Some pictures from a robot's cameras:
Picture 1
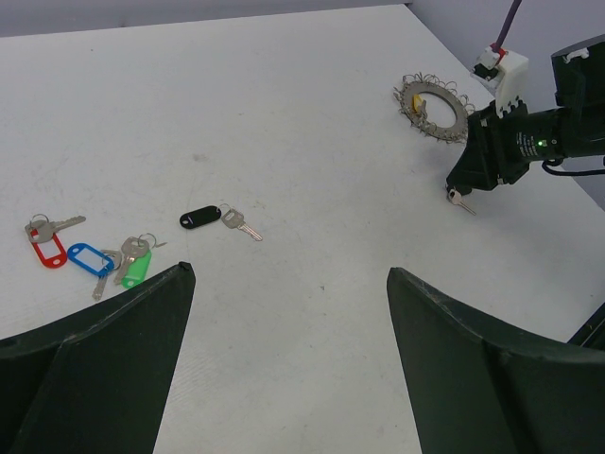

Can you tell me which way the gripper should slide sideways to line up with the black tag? Left.
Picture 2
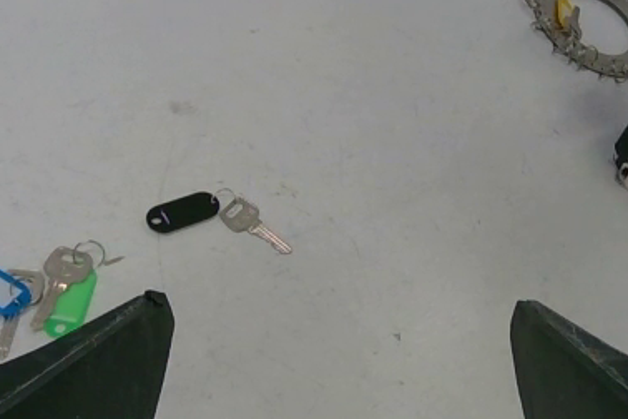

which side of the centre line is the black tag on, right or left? Left.
